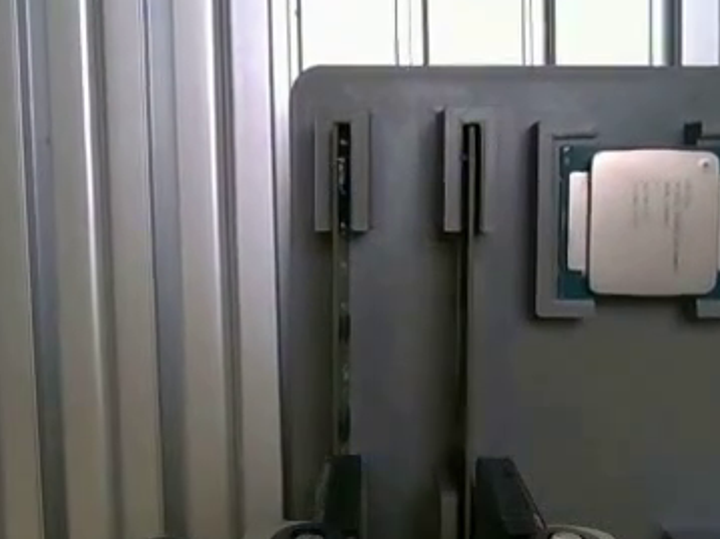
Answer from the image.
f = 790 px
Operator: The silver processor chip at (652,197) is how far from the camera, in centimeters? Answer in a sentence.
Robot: The camera is separated from the silver processor chip at (652,197) by 22.5 centimeters.
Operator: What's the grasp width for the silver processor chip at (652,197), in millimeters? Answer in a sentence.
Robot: Width-wise, the silver processor chip at (652,197) comes in at 38 millimeters.
